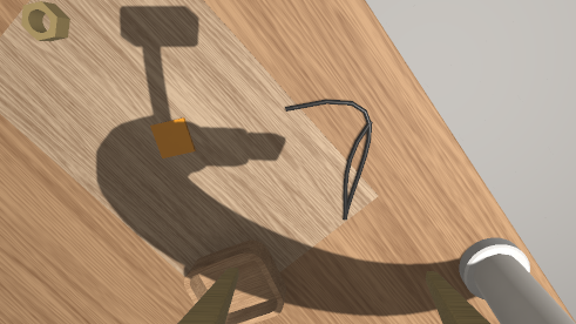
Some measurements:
Operator: What is the distance between the tray at (x=250, y=283) and the nut at (x=36, y=21), measured point to point, in inches? Reply in plain English.
Robot: Straight line: 16.8 inches.
Operator: What is the true 3D distance from point (x=331, y=34) to point (x=422, y=312), in inches? Reply in plain English.
Robot: My estimate is 16.6 inches.
Operator: What is the true 3D distance from point (x=319, y=65) to the tile at (x=173, y=137), in inches? Reply in plain English.
Robot: It comes to 8.3 inches.
Operator: What distance separates the tray at (x=250, y=283) from the camera, in inches? Reply in plain English.
Robot: I'd estimate 20.0 inches.
Operator: Report the depth value at the nut at (x=36, y=21). Answer in inches. Reply in plain English.
Robot: 16.6 inches or so.
Operator: What depth would a depth sensor at the camera report for the tile at (x=173, y=137), in inches? Reply in plain English.
Robot: 17.8 inches, roughly.
